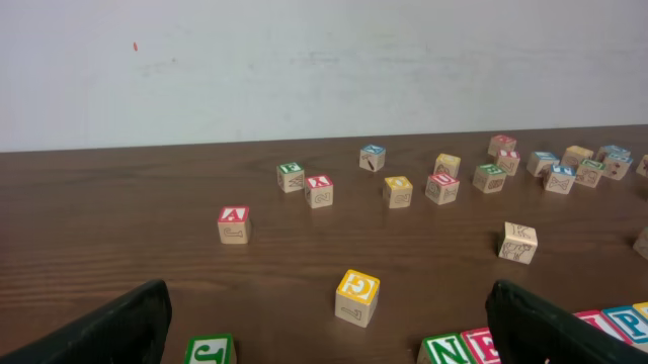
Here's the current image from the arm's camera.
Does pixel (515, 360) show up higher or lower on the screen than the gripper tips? lower
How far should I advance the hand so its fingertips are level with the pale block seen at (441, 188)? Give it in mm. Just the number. 309
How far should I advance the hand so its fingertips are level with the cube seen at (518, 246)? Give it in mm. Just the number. 203
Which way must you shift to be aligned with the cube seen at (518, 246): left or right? right
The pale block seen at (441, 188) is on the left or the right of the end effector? right
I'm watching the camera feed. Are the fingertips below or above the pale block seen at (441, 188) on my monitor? below
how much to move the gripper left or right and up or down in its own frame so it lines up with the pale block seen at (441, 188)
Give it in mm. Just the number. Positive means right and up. 150, -123
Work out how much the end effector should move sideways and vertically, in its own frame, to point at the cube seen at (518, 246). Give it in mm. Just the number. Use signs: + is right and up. 199, -135
